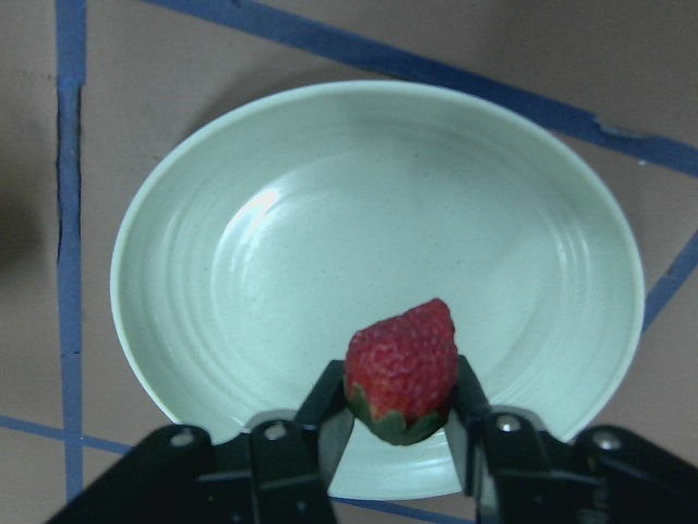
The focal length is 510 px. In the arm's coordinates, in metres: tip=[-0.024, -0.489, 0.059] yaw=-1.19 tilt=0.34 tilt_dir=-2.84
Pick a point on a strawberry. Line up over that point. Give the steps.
Strawberry: pixel (400, 362)
Spot straight below the gripper: (392, 287)
Error right in the picture: about 0.000 m
Error up in the picture: about 0.028 m, after correcting for the viewing angle (in raw pixels, the point is below the landing spot)
Picture right, in the arm's axes = (cos(yaw), sin(yaw)) = (cos(-1.19), sin(-1.19)) = (0.372, -0.928)
Picture up, in the arm's axes = (-sin(yaw), cos(yaw)) = (0.928, 0.372)
Move = error right * picture right + error up * picture up = 0.000 * (0.372, -0.928) + 0.028 * (0.928, 0.372) = (0.026, 0.010) m
Goal = tip + move = (-0.024, -0.489) + (0.026, 0.010) = (0.002, -0.479) m
Length of the move = sqrt(0.026^2 + 0.010^2) = 0.028 m
Already lined up (within 0.02 m)? 0.028 >= 0.02, so no
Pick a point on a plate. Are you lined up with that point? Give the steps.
Plate: pixel (325, 207)
Spot straight below the gripper: (392, 287)
Error right in the picture: about -0.025 m
Error up in the picture: about 0.037 m
Picture right, in the arm's axes = (cos(yaw), sin(yaw)) = (cos(-1.19), sin(-1.19)) = (0.372, -0.928)
Picture up, in the arm's axes = (-sin(yaw), cos(yaw)) = (0.928, 0.372)
Move = error right * picture right + error up * picture up = -0.025 * (0.372, -0.928) + 0.037 * (0.928, 0.372) = (0.025, 0.037) m
Goal = tip + move = (-0.024, -0.489) + (0.025, 0.037) = (0.001, -0.452) m
Length of the move = sqrt(0.025^2 + 0.037^2) = 0.045 m
Lined up (within 0.02 m)? 0.045 >= 0.02, so no
